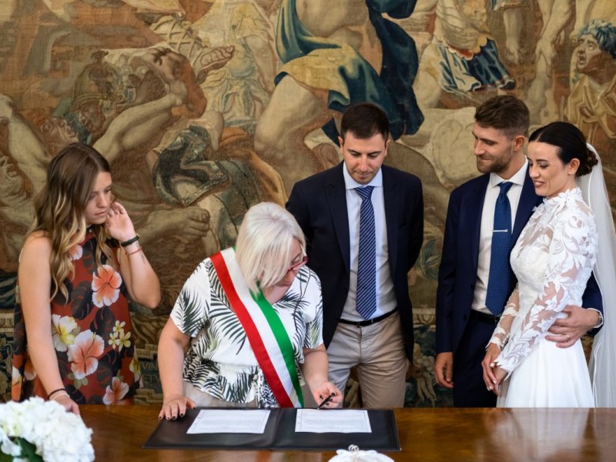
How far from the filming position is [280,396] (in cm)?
323

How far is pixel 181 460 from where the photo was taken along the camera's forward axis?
97.9 inches

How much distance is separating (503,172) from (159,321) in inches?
114

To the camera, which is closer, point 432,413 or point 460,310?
point 432,413

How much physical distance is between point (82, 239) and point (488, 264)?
2082 mm

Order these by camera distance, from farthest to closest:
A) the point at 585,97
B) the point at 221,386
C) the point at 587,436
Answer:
1. the point at 585,97
2. the point at 221,386
3. the point at 587,436

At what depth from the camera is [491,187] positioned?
4094mm

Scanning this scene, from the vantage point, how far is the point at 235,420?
2.88 metres

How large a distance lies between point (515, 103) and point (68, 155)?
7.60 feet

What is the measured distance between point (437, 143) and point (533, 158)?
203cm

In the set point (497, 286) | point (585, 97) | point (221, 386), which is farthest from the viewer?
point (585, 97)

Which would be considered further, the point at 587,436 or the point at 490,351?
the point at 490,351

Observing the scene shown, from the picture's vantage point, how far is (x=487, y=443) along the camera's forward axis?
103 inches

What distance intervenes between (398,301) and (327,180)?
81cm

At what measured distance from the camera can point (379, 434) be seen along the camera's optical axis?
8.87 ft

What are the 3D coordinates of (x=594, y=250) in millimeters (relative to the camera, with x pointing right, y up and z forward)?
(1337, -92, 3455)

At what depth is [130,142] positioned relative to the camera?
18.4 feet

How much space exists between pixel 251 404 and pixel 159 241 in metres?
2.70

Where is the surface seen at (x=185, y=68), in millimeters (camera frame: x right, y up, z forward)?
(-917, 1210, 5570)

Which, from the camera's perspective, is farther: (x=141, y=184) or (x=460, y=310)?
(x=141, y=184)

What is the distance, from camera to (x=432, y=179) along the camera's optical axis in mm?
5595

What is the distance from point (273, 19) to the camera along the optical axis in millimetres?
5535

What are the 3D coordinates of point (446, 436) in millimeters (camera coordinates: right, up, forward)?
(499, -744, 2684)
